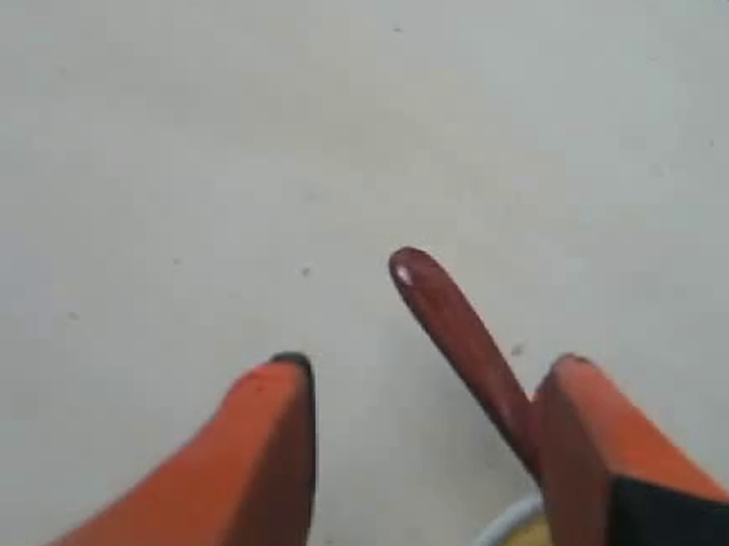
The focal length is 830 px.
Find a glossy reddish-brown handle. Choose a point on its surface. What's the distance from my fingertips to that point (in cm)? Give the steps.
Where the fingertips would meet: at (438, 414), depth ≈ 12.0 cm
Glossy reddish-brown handle: at (432, 294), depth ≈ 22.0 cm
Ahead = object depth − fingertip depth = 22.0 − 12.0 = 10.0 cm
Right of the fingertips ≈ 0.0 cm
Down from the fingertips ≈ -0.5 cm
Distance = √(ahead² + right² + down²) = √(10.0² + 0.0² + (-0.5)²) = 10.0 cm
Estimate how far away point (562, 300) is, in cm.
31.7
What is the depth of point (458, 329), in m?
0.221
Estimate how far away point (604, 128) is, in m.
0.354
